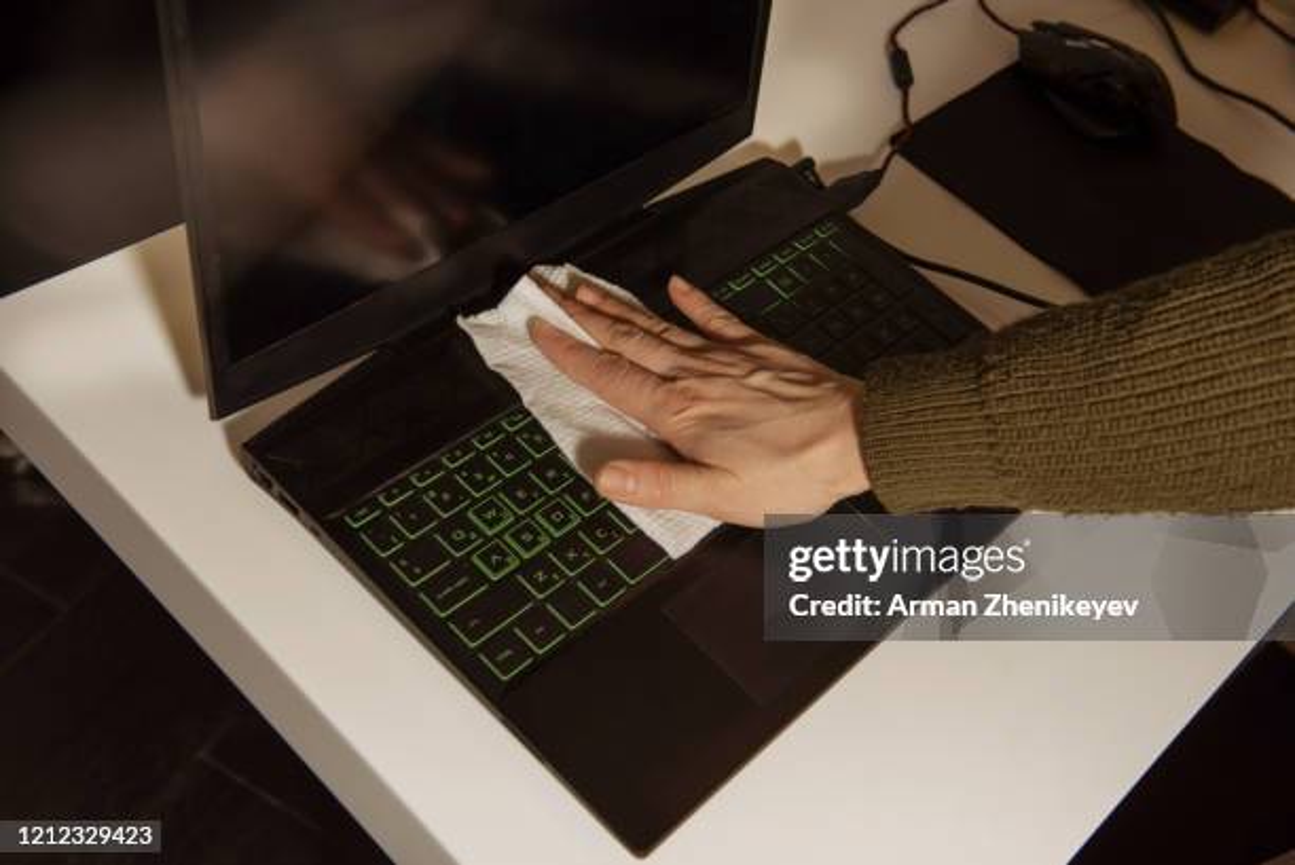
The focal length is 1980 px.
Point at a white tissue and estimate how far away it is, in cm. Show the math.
Location: (574, 400)
Edge pixels: (504, 299), (686, 550)
Size in pixels = √((686 - 504)² + (550 - 299)²) = 310 px
True size ≈ 15.9 cm
Distance = focal length · true size / size in pixels = 1980 · 15.9 / 310 = 101.6 cm
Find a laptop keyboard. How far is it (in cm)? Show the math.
Location: (553, 523)
Edge pixels: (417, 599), (917, 282)
Size in pixels = √((917 - 417)² + (599 - 282)²) = 592 px
True size ≈ 29.0 cm
Distance = focal length · true size / size in pixels = 1980 · 29.0 / 592 = 97.0 cm
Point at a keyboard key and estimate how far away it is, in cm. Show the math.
Location: (489, 612)
Edge pixels: (456, 633), (525, 591)
Size in pixels = √((525 - 456)² + (633 - 591)²) = 81 px
True size ≈ 3.9 cm
Distance = focal length · true size / size in pixels = 1980 · 3.9 / 81 = 95.3 cm
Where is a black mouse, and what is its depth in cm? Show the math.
Location: (1099, 81)
Edge pixels: (1020, 37), (1175, 123)
Size in pixels = √((1175 - 1020)² + (123 - 37)²) = 177 px
True size ≈ 11.0 cm
Distance = focal length · true size / size in pixels = 1980 · 11.0 / 177 = 123.1 cm
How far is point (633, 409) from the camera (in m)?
1.019
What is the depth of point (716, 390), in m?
1.024
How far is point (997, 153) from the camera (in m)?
1.224
